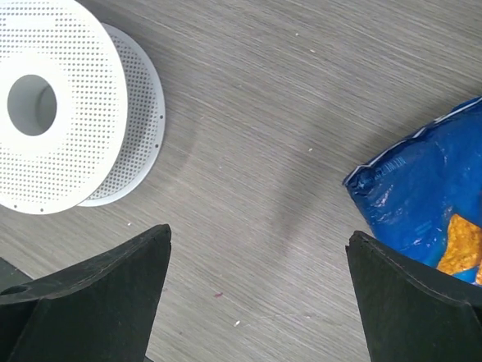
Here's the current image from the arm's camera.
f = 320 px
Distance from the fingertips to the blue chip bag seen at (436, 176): 171 millimeters.
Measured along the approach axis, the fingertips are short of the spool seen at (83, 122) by 145 millimeters.
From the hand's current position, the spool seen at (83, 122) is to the left.
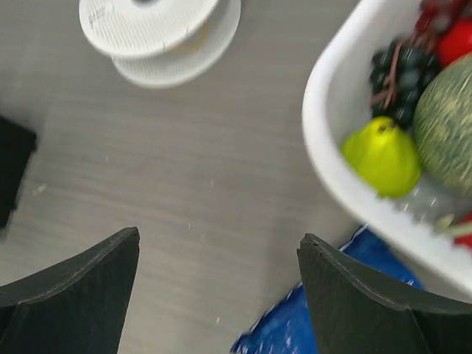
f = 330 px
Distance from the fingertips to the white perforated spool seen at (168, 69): 355 millimeters.
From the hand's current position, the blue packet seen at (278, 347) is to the right.
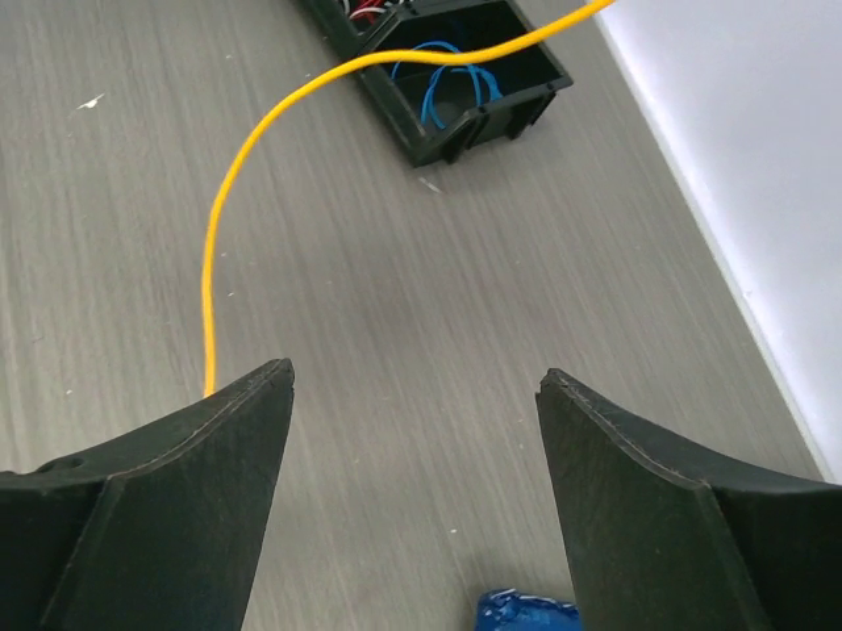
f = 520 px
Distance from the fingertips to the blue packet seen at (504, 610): 254 millimeters.
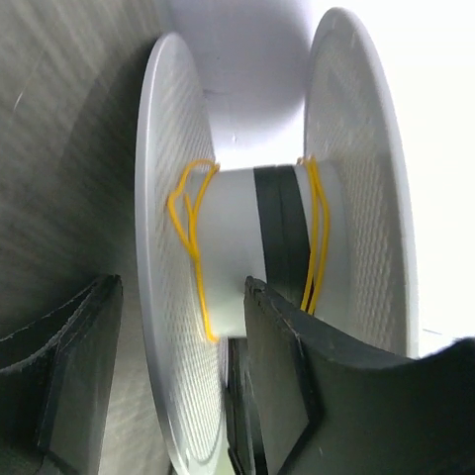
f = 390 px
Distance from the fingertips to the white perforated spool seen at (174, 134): 59 millimeters.
